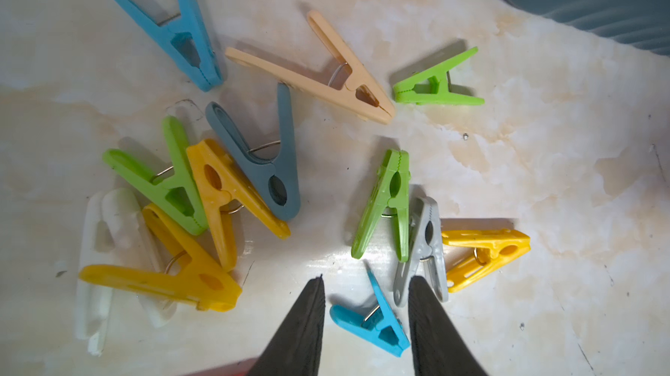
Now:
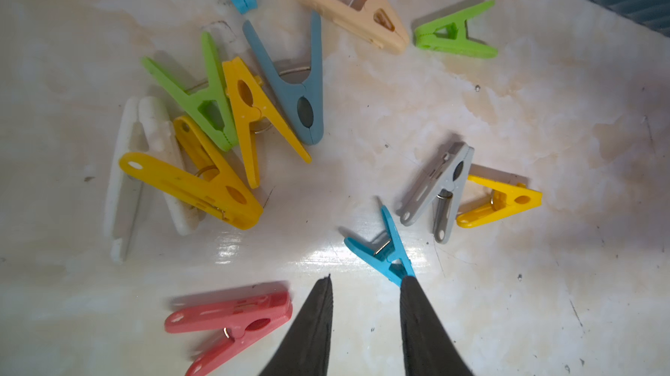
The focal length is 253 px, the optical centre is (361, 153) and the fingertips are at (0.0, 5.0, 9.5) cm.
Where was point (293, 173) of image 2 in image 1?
[272, 246]
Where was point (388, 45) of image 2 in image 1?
[374, 119]
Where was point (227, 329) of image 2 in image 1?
out of view
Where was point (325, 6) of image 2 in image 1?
[303, 88]
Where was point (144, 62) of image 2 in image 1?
[105, 157]
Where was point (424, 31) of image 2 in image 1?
[403, 88]
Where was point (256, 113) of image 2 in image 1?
[226, 196]
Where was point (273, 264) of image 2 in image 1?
[257, 339]
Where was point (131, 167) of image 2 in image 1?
[94, 277]
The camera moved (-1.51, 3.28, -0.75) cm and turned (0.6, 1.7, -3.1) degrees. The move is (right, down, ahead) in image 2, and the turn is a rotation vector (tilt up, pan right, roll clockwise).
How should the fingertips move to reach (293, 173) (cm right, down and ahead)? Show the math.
Same point in image 1: (272, 246)
Lens distortion: small
With the camera's turn undone = (272, 246) rotated by (-0.6, -1.7, 3.1) degrees = (258, 245)
Disparity in y = 245 - 173 = 72 px
Pixels from centre = 245 - 153 = 92 px
Depth = (focal length · move down - pixels from centre · move ahead) / disparity = (253 · 3.28 - 92 · (-0.75)) / 72 = (829.84 - (-69)) / 72 = 898.84 / 72 = 12.5 cm
Right of the camera = (x - centre x) · depth / focal length = (293 - 361) · 12.5 / 253 = -3.4 cm
Down from the camera = (y - centre y) · depth / focal length = (173 - 153) · 12.5 / 253 = 1.0 cm
Offset = (right, down, depth) - fingertips = (-3.4, 1.0, 12.5) - (0.0, 5.0, 9.5) = (-3.4, -4.0, 3.0) cm
Is that point where the fingertips would close? no
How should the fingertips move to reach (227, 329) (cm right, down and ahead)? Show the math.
Same point in image 1: out of view, so can't triangulate
Estimated depth ≈ 12.7 cm
Right of the camera ≈ -6.8 cm
Down from the camera ≈ 8.3 cm
Offset = (right, down, depth) - fingertips = (-6.8, 8.3, 12.7) - (0.0, 5.0, 9.5) = (-6.8, 3.3, 3.2) cm
Is that point where the fingertips would close? no
